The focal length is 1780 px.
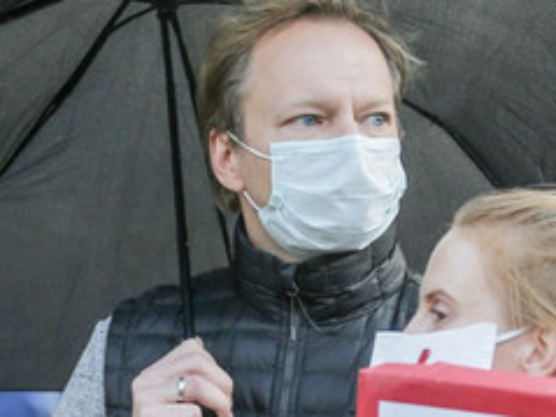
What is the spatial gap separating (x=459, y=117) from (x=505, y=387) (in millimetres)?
1434

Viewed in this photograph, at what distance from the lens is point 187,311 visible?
2729 millimetres

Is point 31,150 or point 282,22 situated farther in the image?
point 31,150

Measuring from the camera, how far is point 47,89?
3.28 m

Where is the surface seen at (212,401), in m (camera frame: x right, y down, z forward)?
(-0.09, 0.27, 2.48)

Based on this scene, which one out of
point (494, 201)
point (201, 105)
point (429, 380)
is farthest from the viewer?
point (201, 105)

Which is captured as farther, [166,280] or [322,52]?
[166,280]

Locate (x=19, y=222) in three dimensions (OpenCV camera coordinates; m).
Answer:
(-0.49, 0.03, 3.38)

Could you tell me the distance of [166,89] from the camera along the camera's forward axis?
10.7 ft

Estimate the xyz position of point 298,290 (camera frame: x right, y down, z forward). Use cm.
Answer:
(3, 12, 265)

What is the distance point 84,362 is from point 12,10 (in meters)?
0.73

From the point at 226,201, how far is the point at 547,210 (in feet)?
2.51

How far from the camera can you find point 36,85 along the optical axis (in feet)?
10.7

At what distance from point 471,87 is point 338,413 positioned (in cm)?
92

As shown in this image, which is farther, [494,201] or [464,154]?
[464,154]

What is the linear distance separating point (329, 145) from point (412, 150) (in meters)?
0.68

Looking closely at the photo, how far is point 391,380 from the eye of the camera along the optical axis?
2.02 metres

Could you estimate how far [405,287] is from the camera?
2786 mm

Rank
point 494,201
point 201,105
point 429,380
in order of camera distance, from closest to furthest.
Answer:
point 429,380, point 494,201, point 201,105

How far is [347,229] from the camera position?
2678mm

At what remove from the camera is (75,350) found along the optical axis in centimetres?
340

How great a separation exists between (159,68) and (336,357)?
2.91 feet

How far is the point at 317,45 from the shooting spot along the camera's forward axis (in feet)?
8.95
